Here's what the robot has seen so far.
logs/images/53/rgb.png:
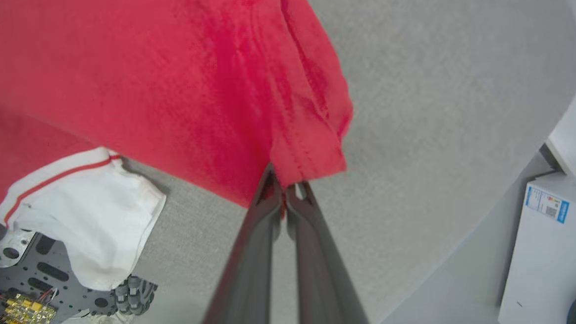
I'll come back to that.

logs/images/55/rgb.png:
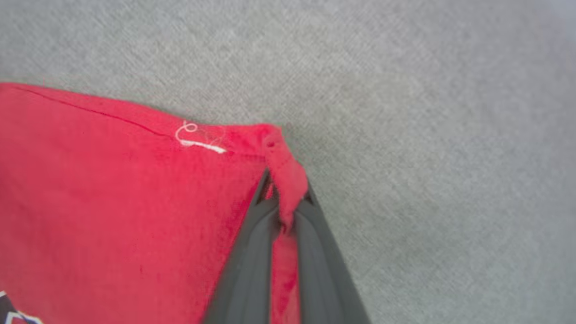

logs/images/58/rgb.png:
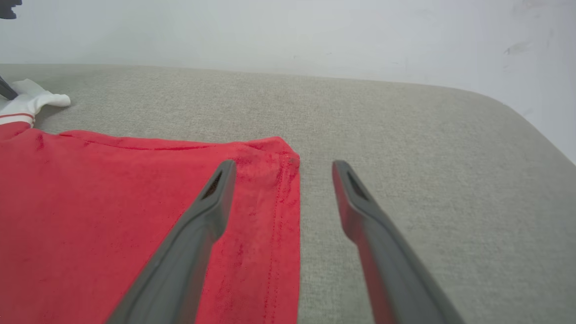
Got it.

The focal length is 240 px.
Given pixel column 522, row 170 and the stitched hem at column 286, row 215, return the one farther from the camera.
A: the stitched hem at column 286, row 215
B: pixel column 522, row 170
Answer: B
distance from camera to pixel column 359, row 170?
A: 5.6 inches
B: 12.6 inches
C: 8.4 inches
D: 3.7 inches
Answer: C
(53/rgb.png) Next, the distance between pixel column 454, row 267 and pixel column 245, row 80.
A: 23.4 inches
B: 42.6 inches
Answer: B
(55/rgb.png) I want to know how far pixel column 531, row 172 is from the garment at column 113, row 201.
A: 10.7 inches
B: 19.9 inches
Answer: A
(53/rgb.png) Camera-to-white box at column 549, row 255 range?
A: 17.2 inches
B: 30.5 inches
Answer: B
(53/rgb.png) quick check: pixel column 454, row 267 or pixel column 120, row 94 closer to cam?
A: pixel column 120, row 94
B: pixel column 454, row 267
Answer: A
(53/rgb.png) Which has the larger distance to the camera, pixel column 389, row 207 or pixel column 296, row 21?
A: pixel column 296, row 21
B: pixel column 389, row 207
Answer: B
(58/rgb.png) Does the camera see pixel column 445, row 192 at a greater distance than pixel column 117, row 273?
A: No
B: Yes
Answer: B
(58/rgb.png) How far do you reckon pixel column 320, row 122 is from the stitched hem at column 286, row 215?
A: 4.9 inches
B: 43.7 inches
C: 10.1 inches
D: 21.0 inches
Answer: A
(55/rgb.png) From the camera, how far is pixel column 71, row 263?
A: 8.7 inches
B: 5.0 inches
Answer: B
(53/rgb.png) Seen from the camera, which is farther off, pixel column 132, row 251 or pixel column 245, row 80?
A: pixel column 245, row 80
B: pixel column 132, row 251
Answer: B
